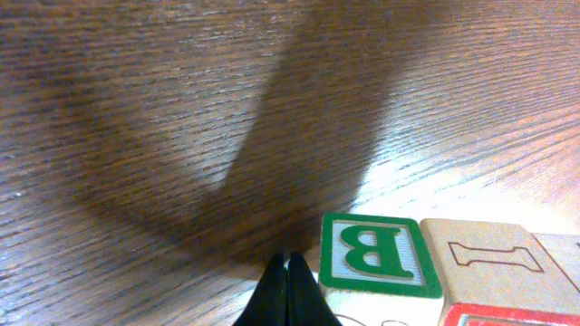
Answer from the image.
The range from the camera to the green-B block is 78 mm.
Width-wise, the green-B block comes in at 29 mm.
